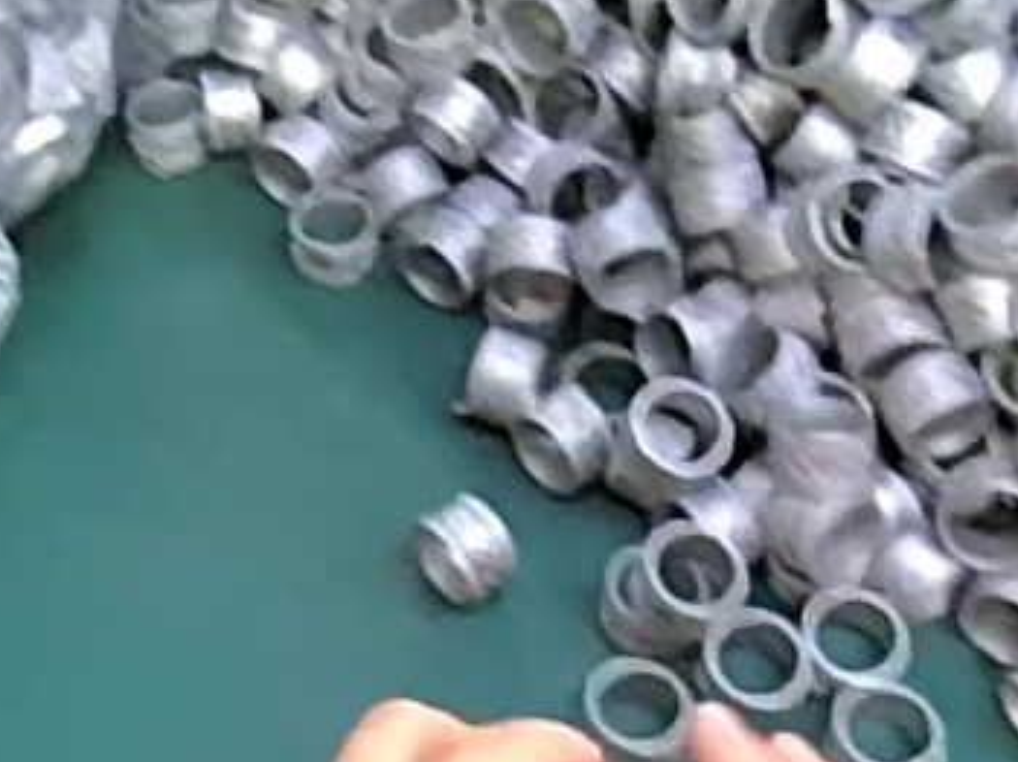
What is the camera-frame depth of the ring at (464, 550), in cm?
47.7
